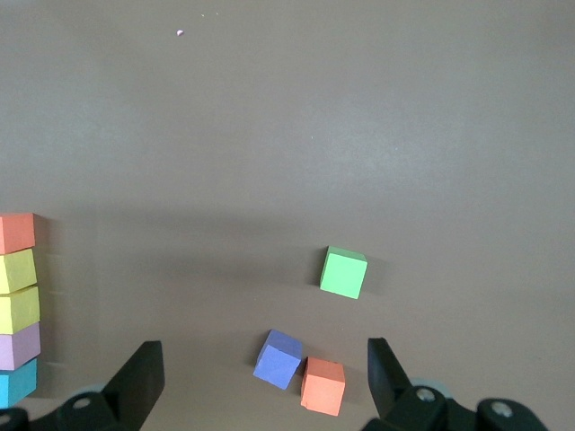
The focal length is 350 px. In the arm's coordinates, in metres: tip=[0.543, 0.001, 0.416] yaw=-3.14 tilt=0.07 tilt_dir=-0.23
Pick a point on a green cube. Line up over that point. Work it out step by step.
Green cube: pixel (344, 268)
Where the gripper would land: (298, 227)
Error right in the picture ≈ 0.072 m
Error up in the picture ≈ -0.056 m
Picture right, in the arm's axes = (cos(yaw), sin(yaw)) = (cos(-3.14), sin(-3.14)) = (-1.000, -0.002)
Picture up, in the arm's axes = (-sin(yaw), cos(yaw)) = (0.002, -1.000)
Move = error right · picture right + error up · picture up = 0.072 · (-1.000, -0.002) + (-0.056) · (0.002, -1.000) = (-0.072, 0.056) m
Target = tip + move = (0.543, 0.001) + (-0.072, 0.056) = (0.471, 0.057) m
Length of the move = √((-0.072)² + 0.056²) = 0.091 m
Already lined up (within 0.02 m)? 0.091 ≥ 0.02, so no
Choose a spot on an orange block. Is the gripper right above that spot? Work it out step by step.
Orange block: pixel (324, 377)
Where the gripper would land: (298, 227)
Error right in the picture ≈ 0.042 m
Error up in the picture ≈ -0.238 m
Picture right, in the arm's axes = (cos(yaw), sin(yaw)) = (cos(-3.14), sin(-3.14)) = (-1.000, -0.002)
Picture up, in the arm's axes = (-sin(yaw), cos(yaw)) = (0.002, -1.000)
Move = error right · picture right + error up · picture up = 0.042 · (-1.000, -0.002) + (-0.238) · (0.002, -1.000) = (-0.042, 0.238) m
Target = tip + move = (0.543, 0.001) + (-0.042, 0.238) = (0.501, 0.239) m
Length of the move = √((-0.042)² + 0.238²) = 0.242 m
Lined up (within 0.02 m)? 0.242 ≥ 0.02, so no
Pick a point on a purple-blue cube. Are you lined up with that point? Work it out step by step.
Purple-blue cube: pixel (280, 355)
Where the gripper would land: (298, 227)
Error right in the picture ≈ -0.028 m
Error up in the picture ≈ -0.196 m
Picture right, in the arm's axes = (cos(yaw), sin(yaw)) = (cos(-3.14), sin(-3.14)) = (-1.000, -0.002)
Picture up, in the arm's axes = (-sin(yaw), cos(yaw)) = (0.002, -1.000)
Move = error right · picture right + error up · picture up = -0.028 · (-1.000, -0.002) + (-0.196) · (0.002, -1.000) = (0.028, 0.196) m
Target = tip + move = (0.543, 0.001) + (0.028, 0.196) = (0.571, 0.197) m
Length of the move = √(0.028² + 0.196²) = 0.198 m
Lined up (within 0.02 m)? 0.198 ≥ 0.02, so no
